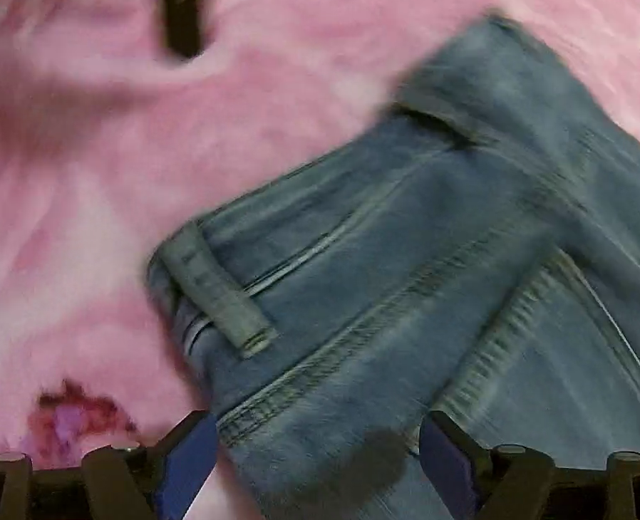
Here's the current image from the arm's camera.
### How far away from the viewer does the surface at (445,251) sit? (in cm)
Roughly 19.5 centimetres

### Looking at this photo, would you say the surface at (172,473) is nearer to the camera than the surface at (49,157)? Write 1 for yes and 0 for no.
1

### how much behind the surface at (475,189) is the surface at (444,73)
(in cm)
Roughly 3.4 centimetres

